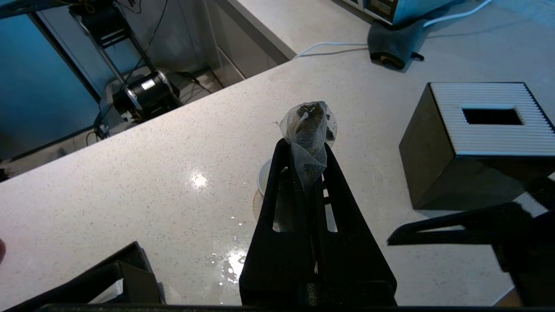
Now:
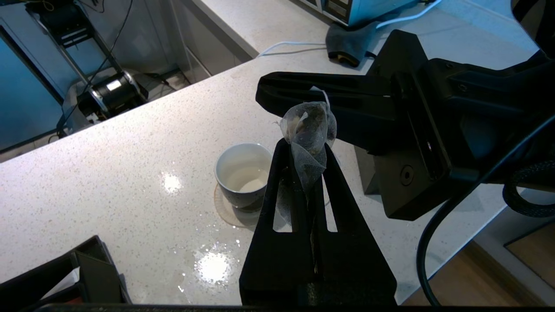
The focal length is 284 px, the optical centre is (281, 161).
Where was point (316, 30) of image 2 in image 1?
[357, 29]
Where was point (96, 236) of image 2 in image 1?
[135, 242]
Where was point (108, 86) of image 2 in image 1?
[143, 86]
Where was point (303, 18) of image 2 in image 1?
[342, 16]
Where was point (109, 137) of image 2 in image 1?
[148, 140]
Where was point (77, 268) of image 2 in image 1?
[120, 280]
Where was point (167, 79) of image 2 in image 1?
[197, 78]
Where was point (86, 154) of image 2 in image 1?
[125, 157]
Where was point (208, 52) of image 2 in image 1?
[241, 51]
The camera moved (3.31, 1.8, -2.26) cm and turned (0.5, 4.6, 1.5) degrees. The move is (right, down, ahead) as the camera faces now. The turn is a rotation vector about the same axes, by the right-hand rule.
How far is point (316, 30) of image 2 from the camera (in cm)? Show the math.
In image 1: (357, 29)
Lens distortion: small
Without the rotation = (357, 29) rotated by (-0.5, -4.6, -1.5) degrees = (329, 33)
Disparity in x = 329 - 316 = 13 px
Pixels from centre = 329 - 281 = 48 px
Depth = (focal length · move right - pixels from centre · move ahead) / disparity = (284 · 3.31 - 48 · (-2.26)) / 13 = (940.04 - (-108.48)) / 13 = 1048.52 / 13 = 80.7 cm
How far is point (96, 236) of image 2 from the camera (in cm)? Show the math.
In image 1: (135, 242)
Lens distortion: small
Without the rotation = (135, 242) rotated by (-0.5, -4.6, -1.5) degrees = (107, 253)
Disparity in y = 253 - 236 = 17 px
Pixels from centre = 253 - 161 = 92 px
Depth = (focal length · move down - pixels from centre · move ahead) / disparity = (284 · 1.8 - 92 · (-2.26)) / 17 = (511.2 - (-207.92)) / 17 = 719.12 / 17 = 42.3 cm
